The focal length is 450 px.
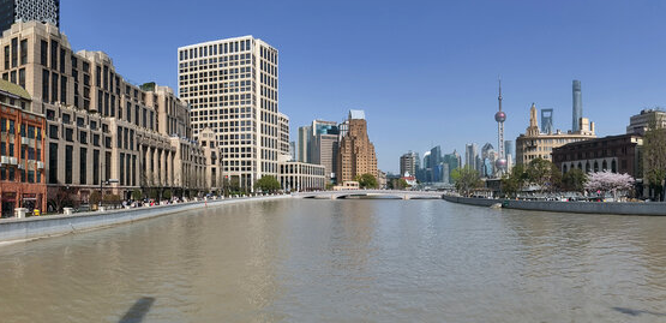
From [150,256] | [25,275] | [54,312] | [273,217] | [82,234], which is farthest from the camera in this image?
[273,217]

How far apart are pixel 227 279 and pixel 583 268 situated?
2095cm

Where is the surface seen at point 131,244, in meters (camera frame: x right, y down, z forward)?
(-18.55, 7.62, 41.72)

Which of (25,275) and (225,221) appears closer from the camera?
(25,275)

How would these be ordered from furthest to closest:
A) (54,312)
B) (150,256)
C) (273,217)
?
1. (273,217)
2. (150,256)
3. (54,312)

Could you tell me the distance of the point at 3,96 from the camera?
2572 inches

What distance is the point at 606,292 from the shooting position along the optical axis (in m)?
20.5

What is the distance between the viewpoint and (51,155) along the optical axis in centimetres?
7869

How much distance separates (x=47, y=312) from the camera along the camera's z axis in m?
18.4

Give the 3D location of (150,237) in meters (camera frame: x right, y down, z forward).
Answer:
(-19.28, 8.00, 47.87)

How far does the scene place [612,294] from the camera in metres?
20.0

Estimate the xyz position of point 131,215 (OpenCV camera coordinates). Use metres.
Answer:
(-32.30, 8.65, 72.58)

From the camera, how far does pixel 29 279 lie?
2538 centimetres

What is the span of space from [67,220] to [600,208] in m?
80.1

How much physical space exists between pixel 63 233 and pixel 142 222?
20725 millimetres

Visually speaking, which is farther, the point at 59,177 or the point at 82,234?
the point at 59,177

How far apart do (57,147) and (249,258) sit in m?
65.4

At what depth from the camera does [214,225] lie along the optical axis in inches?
2455

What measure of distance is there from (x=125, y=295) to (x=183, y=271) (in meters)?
5.93

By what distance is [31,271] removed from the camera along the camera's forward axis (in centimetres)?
2763

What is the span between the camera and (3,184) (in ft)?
176

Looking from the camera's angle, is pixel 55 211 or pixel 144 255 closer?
pixel 144 255

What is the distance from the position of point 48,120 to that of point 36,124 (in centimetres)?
1821
